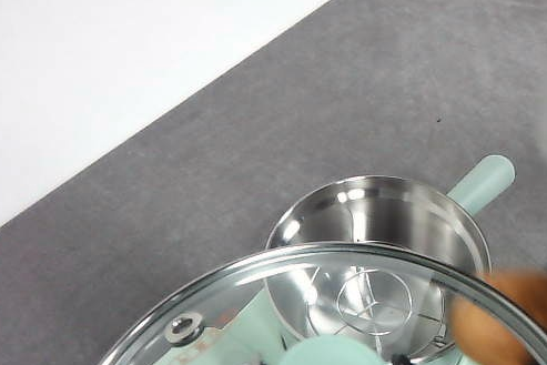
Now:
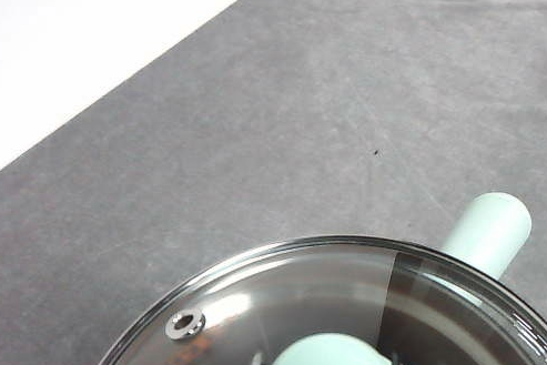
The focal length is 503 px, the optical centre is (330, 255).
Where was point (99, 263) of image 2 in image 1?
[246, 173]
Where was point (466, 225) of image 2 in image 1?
[475, 171]
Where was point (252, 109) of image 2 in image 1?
[353, 78]
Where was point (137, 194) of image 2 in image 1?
[270, 131]
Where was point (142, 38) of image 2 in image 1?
[279, 14]
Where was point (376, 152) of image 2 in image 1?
[439, 120]
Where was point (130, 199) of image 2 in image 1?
[266, 134]
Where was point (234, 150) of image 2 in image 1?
[338, 107]
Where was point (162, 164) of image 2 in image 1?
[288, 112]
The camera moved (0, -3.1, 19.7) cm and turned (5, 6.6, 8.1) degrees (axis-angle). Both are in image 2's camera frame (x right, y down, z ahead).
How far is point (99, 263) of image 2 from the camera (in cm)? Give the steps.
In image 1: (246, 173)
Lens distortion: small
Without the rotation = (246, 173) rotated by (-5, -6.6, -8.1) degrees = (178, 233)
Parallax in x = 178 - 99 = 79 px
Pixels from centre = 178 - 330 = -152 px
Depth = (focal length · move right - pixels from centre · move ahead) / parallax = (503 · 0 - (-152) · 19.7) / 79 = (0 - (-2994.4)) / 79 = 2994.4 / 79 = 37.9 cm
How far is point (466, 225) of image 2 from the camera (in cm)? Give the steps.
In image 1: (475, 171)
Lens distortion: small
Without the rotation = (475, 171) rotated by (-5, -6.6, -8.1) degrees = (403, 202)
Parallax in x = 403 - 466 = -63 px
Pixels from centre = 403 - 330 = 73 px
Depth = (focal length · move right - pixels from centre · move ahead) / parallax = (503 · 0 - 73 · 19.7) / (-63) = (0 - 1438.1) / (-63) = -1438.1 / (-63) = 22.8 cm
